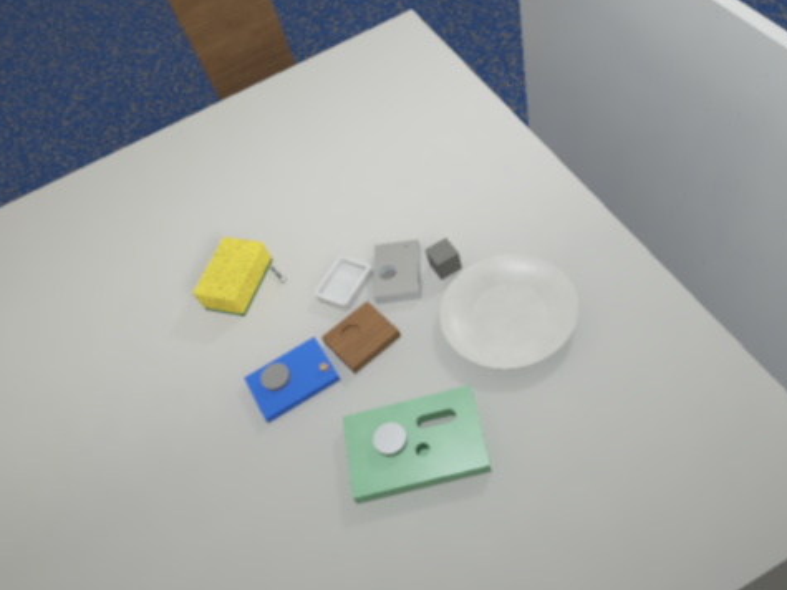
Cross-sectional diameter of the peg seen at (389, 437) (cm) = 3.7 centimetres
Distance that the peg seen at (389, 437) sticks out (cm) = 1.1 centimetres
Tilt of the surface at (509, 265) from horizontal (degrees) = 22°
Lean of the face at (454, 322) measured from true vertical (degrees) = 68°
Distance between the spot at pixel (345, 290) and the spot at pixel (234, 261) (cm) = 15.8 centimetres
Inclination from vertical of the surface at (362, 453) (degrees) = 90°
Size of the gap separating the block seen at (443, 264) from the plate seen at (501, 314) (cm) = 1.7 centimetres
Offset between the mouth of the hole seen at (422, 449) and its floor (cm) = 1.8 centimetres
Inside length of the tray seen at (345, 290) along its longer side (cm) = 6.1 centimetres
